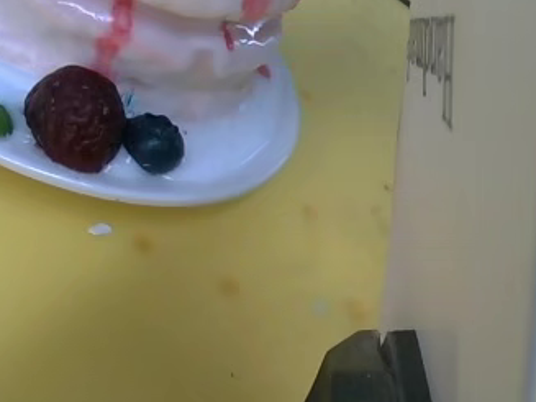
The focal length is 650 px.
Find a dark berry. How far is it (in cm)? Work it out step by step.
Pixel: (72, 110)
Opposite edges: (44, 151), (113, 82)
Apparent size = sqrt((113 - 44)**2 + (151 - 82)**2) = 98 px
Actual size ~ 1.9 cm
Distance from the camera = focal length * actual size / apparent size = 650 * 1.9 / 98 = 12.6 cm
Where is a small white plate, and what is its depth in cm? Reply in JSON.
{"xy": [236, 150], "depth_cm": 16.3}
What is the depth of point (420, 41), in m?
0.11
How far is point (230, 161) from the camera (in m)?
0.16
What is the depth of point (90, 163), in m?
0.13
